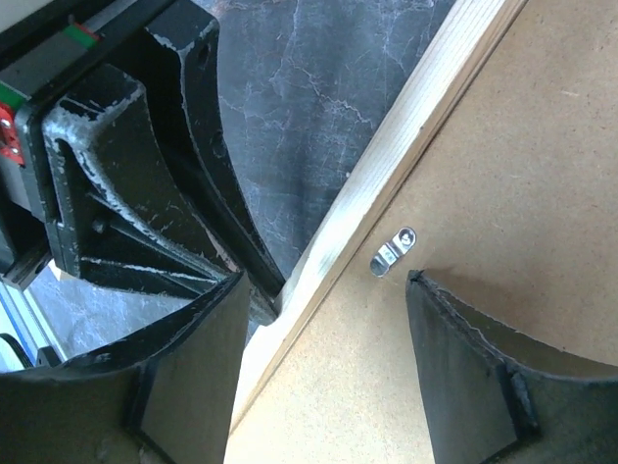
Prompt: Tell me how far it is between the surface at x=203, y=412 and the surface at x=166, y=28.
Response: 0.095 m

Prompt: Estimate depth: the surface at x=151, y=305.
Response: 0.300 m

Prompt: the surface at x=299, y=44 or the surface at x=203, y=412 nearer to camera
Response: the surface at x=203, y=412

